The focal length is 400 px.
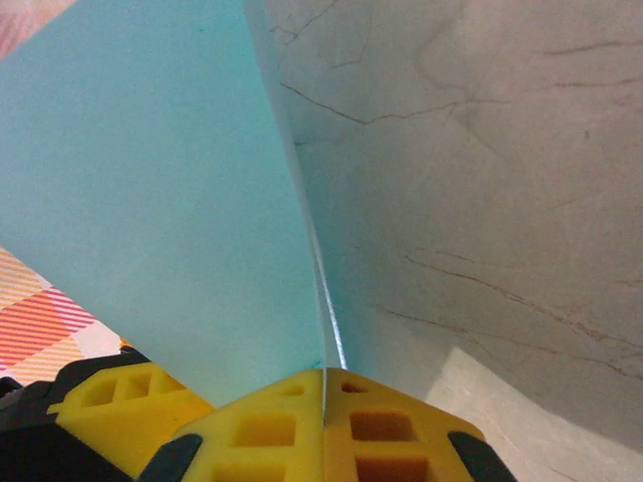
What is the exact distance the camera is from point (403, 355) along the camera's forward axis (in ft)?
0.36

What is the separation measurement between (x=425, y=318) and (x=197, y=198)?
60mm

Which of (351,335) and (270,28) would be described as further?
(351,335)

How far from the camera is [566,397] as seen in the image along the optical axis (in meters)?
0.07

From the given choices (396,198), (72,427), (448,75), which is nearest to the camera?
(448,75)

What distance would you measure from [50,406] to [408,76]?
0.14 m

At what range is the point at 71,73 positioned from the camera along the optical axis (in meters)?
0.08

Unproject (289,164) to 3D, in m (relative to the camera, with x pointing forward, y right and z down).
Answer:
(0.098, -0.007, -0.019)

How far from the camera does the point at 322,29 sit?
0.08 m

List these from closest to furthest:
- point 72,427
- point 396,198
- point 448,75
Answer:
1. point 448,75
2. point 396,198
3. point 72,427

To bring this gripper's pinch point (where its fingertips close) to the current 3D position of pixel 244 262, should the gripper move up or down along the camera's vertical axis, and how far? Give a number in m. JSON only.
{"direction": "up", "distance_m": 0.030}

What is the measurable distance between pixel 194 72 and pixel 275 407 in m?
0.07

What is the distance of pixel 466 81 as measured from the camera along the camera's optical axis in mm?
63

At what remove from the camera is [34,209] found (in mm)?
76

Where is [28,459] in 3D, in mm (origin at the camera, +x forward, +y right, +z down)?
(120, -88, 66)

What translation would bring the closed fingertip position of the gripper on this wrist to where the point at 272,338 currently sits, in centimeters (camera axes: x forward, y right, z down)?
(0.2, -1.2, -1.2)

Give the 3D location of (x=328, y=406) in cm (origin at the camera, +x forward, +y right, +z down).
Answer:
(7.2, 0.2, 3.0)

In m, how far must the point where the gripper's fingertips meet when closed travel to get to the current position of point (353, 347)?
0.04

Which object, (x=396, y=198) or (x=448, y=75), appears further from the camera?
(x=396, y=198)

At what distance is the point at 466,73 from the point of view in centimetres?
6.3

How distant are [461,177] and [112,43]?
7.3 centimetres

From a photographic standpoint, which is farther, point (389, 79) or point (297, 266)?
point (297, 266)

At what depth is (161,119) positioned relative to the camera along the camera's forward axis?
8.3cm

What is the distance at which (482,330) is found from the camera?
8.4 cm

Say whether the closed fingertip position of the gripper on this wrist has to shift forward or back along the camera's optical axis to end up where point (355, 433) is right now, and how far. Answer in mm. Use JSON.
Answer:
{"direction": "back", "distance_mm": 20}

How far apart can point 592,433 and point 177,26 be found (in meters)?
0.12

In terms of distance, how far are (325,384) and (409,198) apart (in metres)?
0.04
